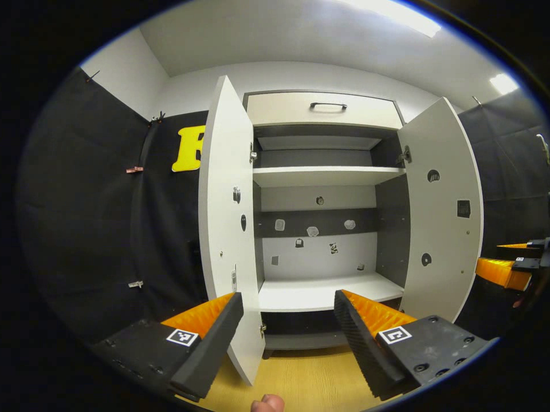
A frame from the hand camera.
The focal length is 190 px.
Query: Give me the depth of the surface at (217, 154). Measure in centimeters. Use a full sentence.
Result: Looking through the camera, the surface at (217, 154) is about 26.6 centimeters away.
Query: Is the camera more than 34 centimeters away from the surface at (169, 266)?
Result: Yep
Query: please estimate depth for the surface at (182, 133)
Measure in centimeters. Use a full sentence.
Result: The surface at (182, 133) lies at roughly 87.8 centimeters from the camera.
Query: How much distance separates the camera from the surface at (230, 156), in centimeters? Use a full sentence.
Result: From where the picture was taken, the surface at (230, 156) is about 32.3 centimeters away.
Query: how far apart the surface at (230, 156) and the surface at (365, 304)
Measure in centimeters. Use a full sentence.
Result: The real-world distance between the surface at (230, 156) and the surface at (365, 304) is approximately 32.4 centimeters.
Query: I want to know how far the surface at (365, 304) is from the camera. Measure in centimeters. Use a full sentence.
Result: The camera is separated from the surface at (365, 304) by 9.9 centimeters.
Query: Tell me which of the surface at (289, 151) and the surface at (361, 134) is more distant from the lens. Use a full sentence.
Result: Of the surface at (289, 151) and the surface at (361, 134), the one farther from the camera is the surface at (289, 151).
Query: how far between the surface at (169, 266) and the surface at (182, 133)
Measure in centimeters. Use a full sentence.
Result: The Euclidean distance from the surface at (169, 266) to the surface at (182, 133) measures 81.5 centimeters.
